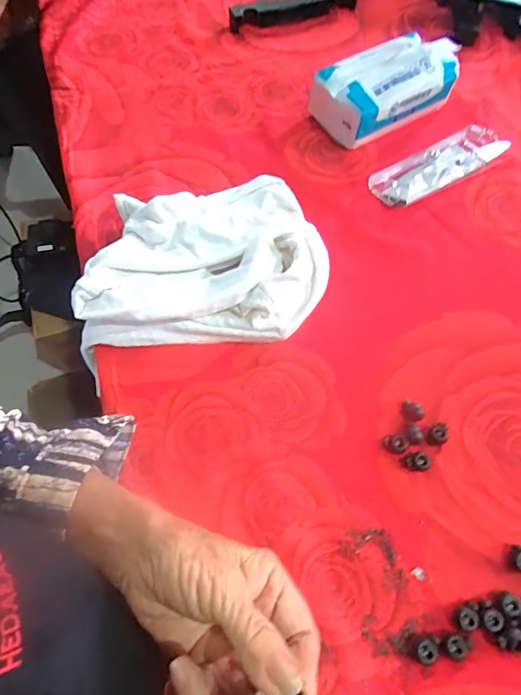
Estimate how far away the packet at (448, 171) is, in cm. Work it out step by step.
Edge pixels: (375, 198), (498, 137)
Physical size ≈ 15.7 cm
Apparent size = √((498 - 375)² + (198 - 137)²) = 137 px
Focal length ≈ 400 px
Distance from the camera = focal length · physical size / apparent size = 400 · 15.7 / 137 = 45.8 cm
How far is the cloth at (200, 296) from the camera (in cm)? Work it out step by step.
Edge pixels: (72, 307), (318, 232)
Physical size ≈ 24.3 cm
Apparent size = √((318 - 72)² + (307 - 232)²) = 257 px
Distance from the camera = focal length · physical size / apparent size = 400 · 24.3 / 257 = 37.8 cm
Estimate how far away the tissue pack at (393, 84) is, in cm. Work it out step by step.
Edge pixels: (314, 119), (459, 47)
Physical size ≈ 19.5 cm
Apparent size = √((459 - 314)² + (119 - 47)²) = 162 px
Distance from the camera = focal length · physical size / apparent size = 400 · 19.5 / 162 = 48.1 cm
